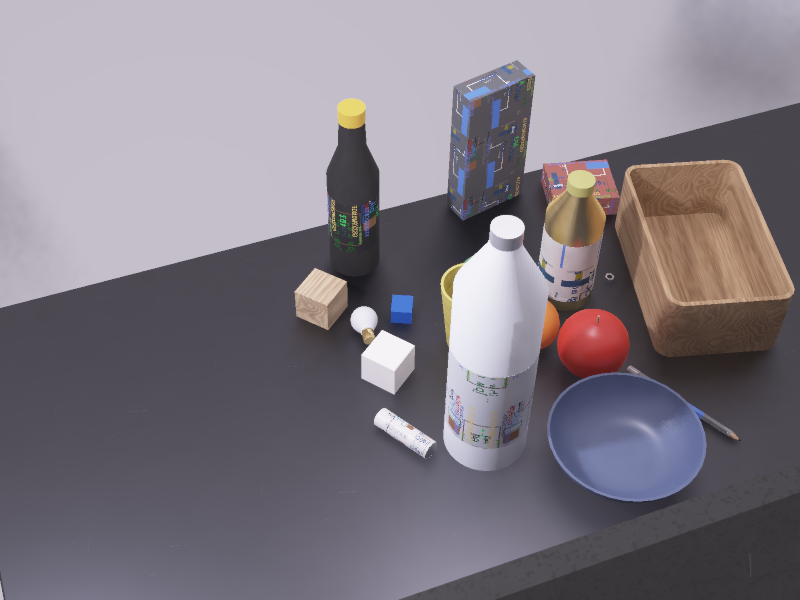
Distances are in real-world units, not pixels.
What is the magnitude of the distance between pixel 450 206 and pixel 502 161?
92mm

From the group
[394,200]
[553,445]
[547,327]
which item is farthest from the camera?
[394,200]

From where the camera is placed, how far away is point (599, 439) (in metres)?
1.287

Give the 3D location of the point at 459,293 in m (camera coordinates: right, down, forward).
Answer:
(0.054, -0.006, 1.108)

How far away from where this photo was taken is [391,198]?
2.434 metres

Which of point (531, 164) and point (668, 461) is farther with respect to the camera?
point (531, 164)

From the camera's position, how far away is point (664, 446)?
128.0cm

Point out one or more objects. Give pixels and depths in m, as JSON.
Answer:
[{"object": "block", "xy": [401, 309], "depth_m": 1.388}, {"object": "bottle", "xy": [572, 242], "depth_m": 1.334}]

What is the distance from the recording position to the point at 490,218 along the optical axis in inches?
59.79

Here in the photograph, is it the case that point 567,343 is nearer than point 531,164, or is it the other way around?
point 567,343

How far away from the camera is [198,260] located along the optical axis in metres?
1.463

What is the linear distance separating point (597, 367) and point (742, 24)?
1.808m

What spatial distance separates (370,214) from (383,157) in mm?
1151

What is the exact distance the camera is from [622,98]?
8.726 ft

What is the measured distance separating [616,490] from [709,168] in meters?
0.448

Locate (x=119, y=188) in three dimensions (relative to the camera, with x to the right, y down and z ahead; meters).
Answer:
(-0.565, -0.224, 2.444)

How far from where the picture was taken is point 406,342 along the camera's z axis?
4.345 ft

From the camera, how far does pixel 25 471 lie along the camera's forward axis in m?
1.256
